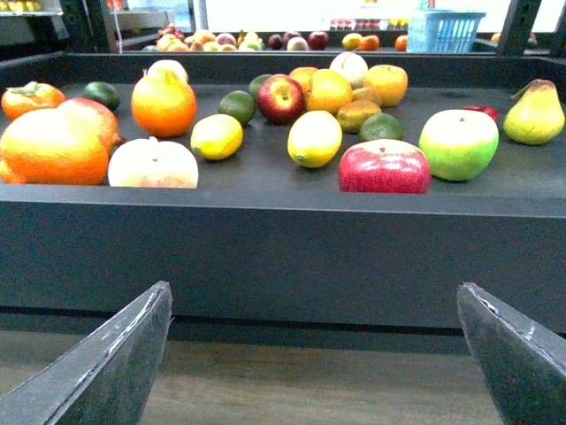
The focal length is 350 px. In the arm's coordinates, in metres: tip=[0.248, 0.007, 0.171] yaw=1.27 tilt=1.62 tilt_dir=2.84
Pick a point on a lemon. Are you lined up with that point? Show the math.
Lemon: at (217, 136)
Spot straight below the gripper: (309, 400)
Offset right in the picture ≈ -0.097 m
Offset up in the picture ≈ 0.367 m
Picture right, in the arm's axes = (cos(yaw), sin(yaw)) = (cos(1.27), sin(1.27)) = (0.296, 0.955)
Picture up, in the arm's axes = (-sin(yaw), cos(yaw)) = (-0.955, 0.296)
Move = offset right * picture right + offset up * picture up = -0.097 * (0.296, 0.955) + 0.367 * (-0.955, 0.296) = (-0.379, 0.016) m
Target = tip + move = (0.248, 0.007) + (-0.379, 0.016) = (-0.131, 0.023) m
Distance to move = sqrt((-0.379)^2 + 0.016^2) = 0.379 m
Lined up (within 0.02 m)? 0.379 >= 0.02, so no
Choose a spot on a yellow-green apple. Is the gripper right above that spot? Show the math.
Yellow-green apple: at (458, 141)
Spot straight below the gripper: (309, 400)
Offset right in the picture ≈ 0.173 m
Offset up in the picture ≈ 0.288 m
Picture right, in the arm's axes = (cos(yaw), sin(yaw)) = (cos(1.27), sin(1.27)) = (0.296, 0.955)
Picture up, in the arm's axes = (-sin(yaw), cos(yaw)) = (-0.955, 0.296)
Move = offset right * picture right + offset up * picture up = 0.173 * (0.296, 0.955) + 0.288 * (-0.955, 0.296) = (-0.224, 0.250) m
Target = tip + move = (0.248, 0.007) + (-0.224, 0.250) = (0.024, 0.257) m
Distance to move = sqrt((-0.224)^2 + 0.250^2) = 0.336 m
Lined up (within 0.02 m)? 0.336 >= 0.02, so no
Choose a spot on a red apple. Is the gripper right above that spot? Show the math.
Red apple: at (386, 166)
Spot straight below the gripper: (309, 400)
Offset right in the picture ≈ 0.075 m
Offset up in the picture ≈ 0.202 m
Picture right, in the arm's axes = (cos(yaw), sin(yaw)) = (cos(1.27), sin(1.27)) = (0.296, 0.955)
Picture up, in the arm's axes = (-sin(yaw), cos(yaw)) = (-0.955, 0.296)
Move = offset right * picture right + offset up * picture up = 0.075 * (0.296, 0.955) + 0.202 * (-0.955, 0.296) = (-0.171, 0.131) m
Target = tip + move = (0.248, 0.007) + (-0.171, 0.131) = (0.077, 0.138) m
Distance to move = sqrt((-0.171)^2 + 0.131^2) = 0.215 m
Lined up (within 0.02 m)? 0.215 >= 0.02, so no
